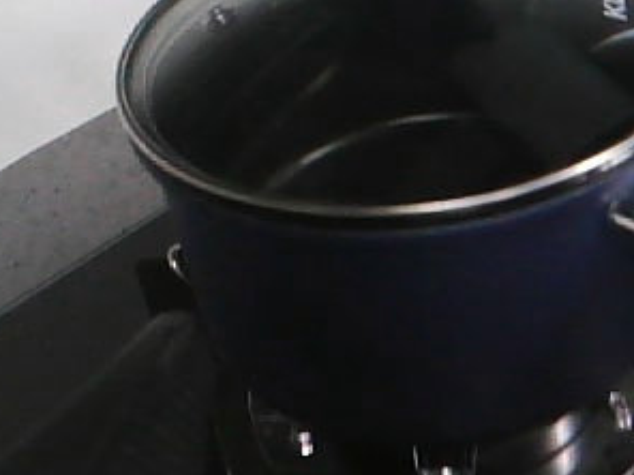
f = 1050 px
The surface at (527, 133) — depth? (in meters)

0.255

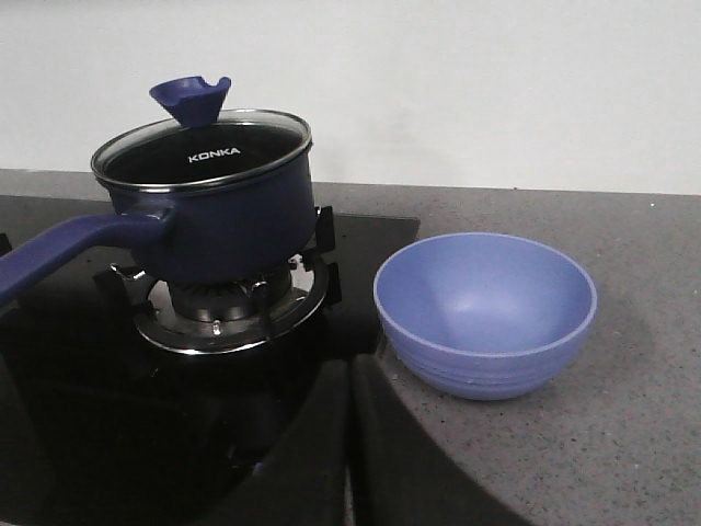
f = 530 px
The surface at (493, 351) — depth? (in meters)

0.408

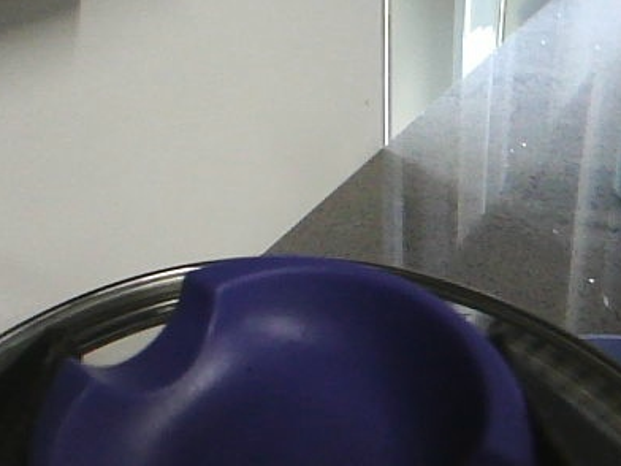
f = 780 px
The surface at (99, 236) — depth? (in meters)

0.491

